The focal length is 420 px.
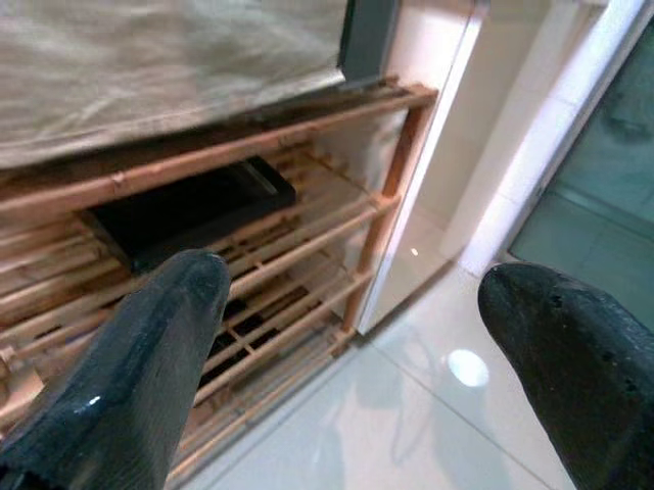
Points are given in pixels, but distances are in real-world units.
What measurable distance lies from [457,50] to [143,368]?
0.61 m

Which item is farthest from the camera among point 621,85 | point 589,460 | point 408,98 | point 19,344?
point 621,85

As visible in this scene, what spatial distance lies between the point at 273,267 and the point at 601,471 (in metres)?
0.48

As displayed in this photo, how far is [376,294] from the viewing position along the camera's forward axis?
857mm

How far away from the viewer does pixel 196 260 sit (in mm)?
89

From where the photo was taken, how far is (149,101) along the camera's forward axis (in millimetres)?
287

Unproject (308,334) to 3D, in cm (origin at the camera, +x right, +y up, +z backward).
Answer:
(-4.5, -21.4, -94.1)

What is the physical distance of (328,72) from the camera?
16.66 inches

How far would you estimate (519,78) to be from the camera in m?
0.77

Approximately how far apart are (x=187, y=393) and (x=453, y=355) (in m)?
1.02

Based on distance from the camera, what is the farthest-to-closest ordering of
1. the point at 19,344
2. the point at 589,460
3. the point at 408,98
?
the point at 408,98 → the point at 19,344 → the point at 589,460

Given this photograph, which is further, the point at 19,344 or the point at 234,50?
the point at 19,344

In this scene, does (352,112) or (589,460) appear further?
(352,112)

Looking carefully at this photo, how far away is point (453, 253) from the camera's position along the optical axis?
1162 mm

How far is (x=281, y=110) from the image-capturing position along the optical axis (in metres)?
0.42

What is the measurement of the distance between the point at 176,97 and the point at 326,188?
45.5 centimetres

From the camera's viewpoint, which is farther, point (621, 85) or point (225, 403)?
point (621, 85)

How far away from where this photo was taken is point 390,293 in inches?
36.16

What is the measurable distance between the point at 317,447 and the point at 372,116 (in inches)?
25.15

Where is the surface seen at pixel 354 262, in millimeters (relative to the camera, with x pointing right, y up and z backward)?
(53, -44, -829)

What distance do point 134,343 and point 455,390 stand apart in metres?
0.99

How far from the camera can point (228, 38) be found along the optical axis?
31.0 cm

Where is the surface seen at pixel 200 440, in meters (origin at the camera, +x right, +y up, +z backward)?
(-0.229, -0.360, -0.739)
